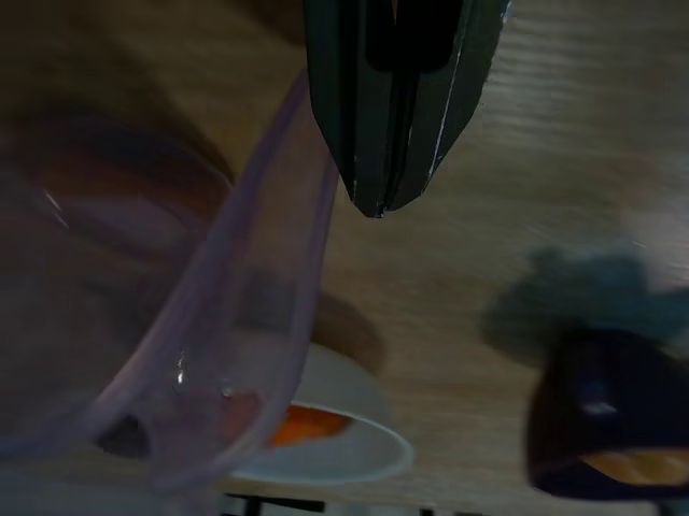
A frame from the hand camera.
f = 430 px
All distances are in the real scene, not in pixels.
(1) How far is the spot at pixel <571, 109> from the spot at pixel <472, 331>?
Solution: 14.8 cm
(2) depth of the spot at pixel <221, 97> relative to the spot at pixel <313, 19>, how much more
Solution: 8.1 cm
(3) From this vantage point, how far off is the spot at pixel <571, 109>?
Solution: 13.6 cm
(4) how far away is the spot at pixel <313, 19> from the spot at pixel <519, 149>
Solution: 11.0 cm
